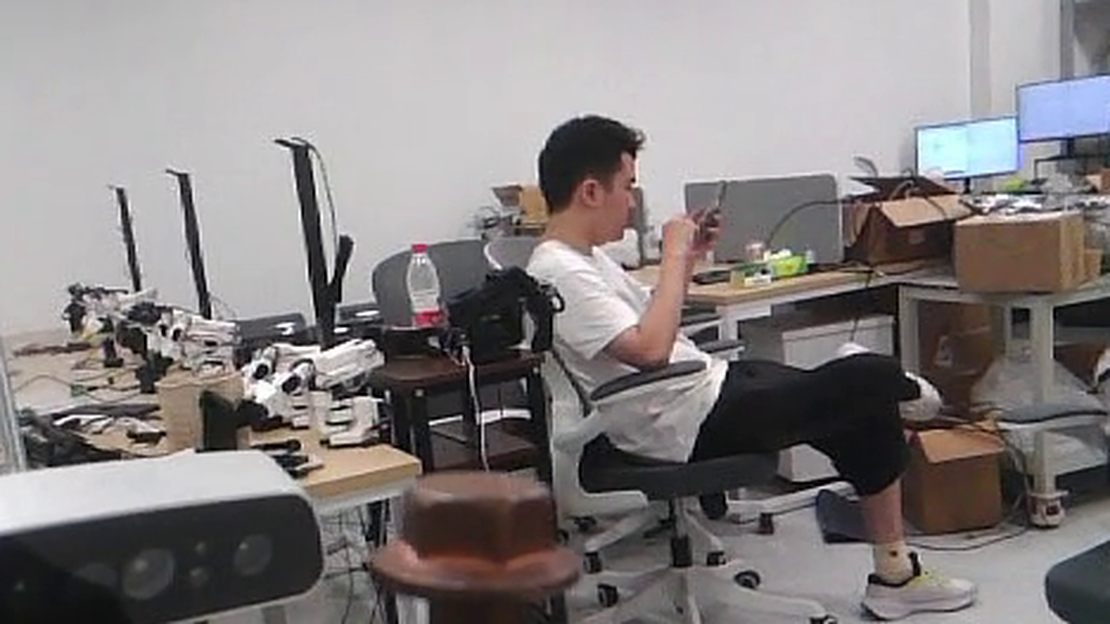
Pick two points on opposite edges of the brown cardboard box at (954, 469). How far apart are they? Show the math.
Real size ≈ 28.4 cm
Opposite edges: (954, 430), (954, 530)
Size in pixels = 530 - 430 = 100 px
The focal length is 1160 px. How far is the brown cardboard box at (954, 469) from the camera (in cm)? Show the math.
Depth = focal length * real size / size in pixels = 1160 * 28.4 / 100 = 329.4 cm
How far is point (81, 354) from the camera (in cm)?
384.1
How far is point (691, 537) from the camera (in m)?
3.002
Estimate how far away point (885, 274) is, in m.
3.667
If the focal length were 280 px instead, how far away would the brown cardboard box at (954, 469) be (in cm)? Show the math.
Depth = focal length * real size / size in pixels = 280 * 28.4 / 100 = 79.5 cm
